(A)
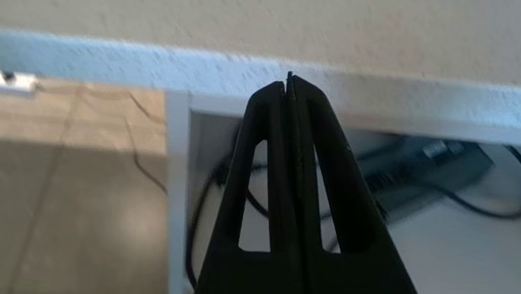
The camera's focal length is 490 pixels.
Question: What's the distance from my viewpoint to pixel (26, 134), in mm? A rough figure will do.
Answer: 1254 mm

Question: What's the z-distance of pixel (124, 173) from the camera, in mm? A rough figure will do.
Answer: 1239 mm

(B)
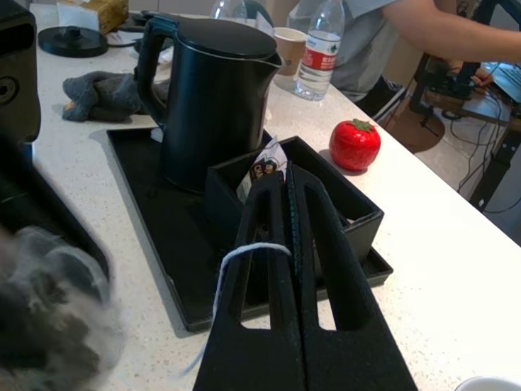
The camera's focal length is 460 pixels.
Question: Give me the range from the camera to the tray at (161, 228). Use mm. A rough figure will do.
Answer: 523 mm

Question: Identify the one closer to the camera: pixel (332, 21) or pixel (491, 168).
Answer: pixel (332, 21)

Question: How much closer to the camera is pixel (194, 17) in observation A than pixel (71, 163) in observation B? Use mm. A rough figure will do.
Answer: 294 mm

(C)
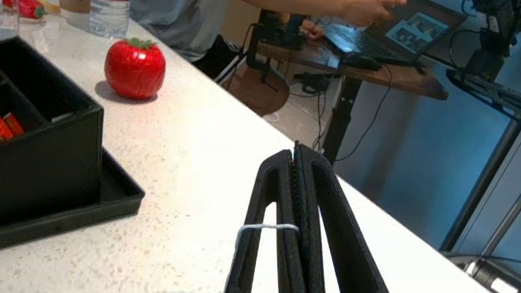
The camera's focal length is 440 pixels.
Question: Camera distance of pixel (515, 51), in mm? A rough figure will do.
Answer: 1330 mm

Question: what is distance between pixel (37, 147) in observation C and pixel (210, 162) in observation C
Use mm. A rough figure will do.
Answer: 200 mm

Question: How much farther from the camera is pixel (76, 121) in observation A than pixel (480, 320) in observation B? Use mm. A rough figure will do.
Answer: 801 mm

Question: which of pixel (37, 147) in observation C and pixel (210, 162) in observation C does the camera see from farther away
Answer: pixel (210, 162) in observation C

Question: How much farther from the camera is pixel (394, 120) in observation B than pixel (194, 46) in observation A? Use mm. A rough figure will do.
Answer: 1223 mm

